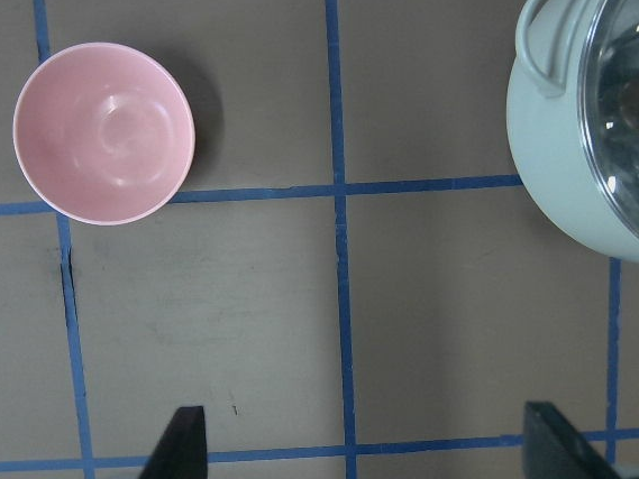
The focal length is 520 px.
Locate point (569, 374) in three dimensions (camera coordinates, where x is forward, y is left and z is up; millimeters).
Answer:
(469, -225, -121)

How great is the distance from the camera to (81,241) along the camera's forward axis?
1.484 ft

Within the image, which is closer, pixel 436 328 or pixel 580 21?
pixel 580 21

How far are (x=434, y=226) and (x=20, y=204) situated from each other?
35.8cm

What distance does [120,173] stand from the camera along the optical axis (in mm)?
437

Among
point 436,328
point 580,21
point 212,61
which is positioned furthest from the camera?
point 436,328

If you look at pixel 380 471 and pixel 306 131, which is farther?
pixel 380 471

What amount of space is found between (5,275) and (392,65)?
381mm

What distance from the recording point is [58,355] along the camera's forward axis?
1.529 feet

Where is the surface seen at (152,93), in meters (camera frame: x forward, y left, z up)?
(0.416, 0.135, 0.117)

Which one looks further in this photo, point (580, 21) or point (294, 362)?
point (294, 362)

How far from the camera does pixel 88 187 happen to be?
0.425m

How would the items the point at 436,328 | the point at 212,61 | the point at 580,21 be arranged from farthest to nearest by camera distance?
the point at 436,328 > the point at 212,61 > the point at 580,21

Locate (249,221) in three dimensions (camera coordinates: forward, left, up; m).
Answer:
(0.450, 0.060, 0.016)

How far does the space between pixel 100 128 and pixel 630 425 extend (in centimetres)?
53.8

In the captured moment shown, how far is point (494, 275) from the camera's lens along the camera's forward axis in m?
0.456

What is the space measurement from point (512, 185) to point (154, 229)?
12.26 inches

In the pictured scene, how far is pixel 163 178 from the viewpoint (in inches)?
16.86

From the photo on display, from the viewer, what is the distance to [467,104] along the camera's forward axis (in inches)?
17.17

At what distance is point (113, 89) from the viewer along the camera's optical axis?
0.421m

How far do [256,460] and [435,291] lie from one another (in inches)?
8.84

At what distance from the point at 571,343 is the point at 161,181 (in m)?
0.384

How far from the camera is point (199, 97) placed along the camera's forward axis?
43.5 cm
